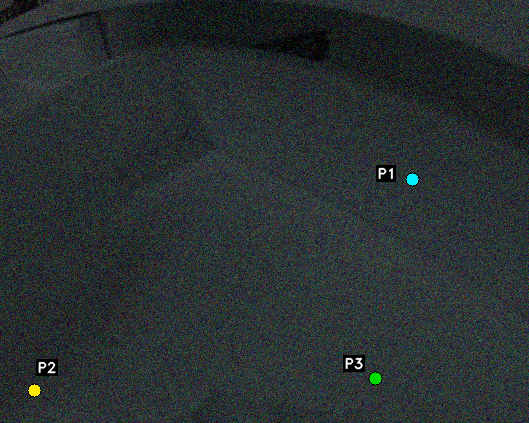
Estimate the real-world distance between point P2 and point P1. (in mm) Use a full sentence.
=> The real-world distance between point P2 and point P1 is approximately 221mm.
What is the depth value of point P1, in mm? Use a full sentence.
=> The photo places point P1 at a depth of 144mm.
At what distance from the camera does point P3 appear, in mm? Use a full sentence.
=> The scene depth at point P3 is 109mm.
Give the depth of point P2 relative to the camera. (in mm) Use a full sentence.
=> Point P2 is at a depth of 114mm.
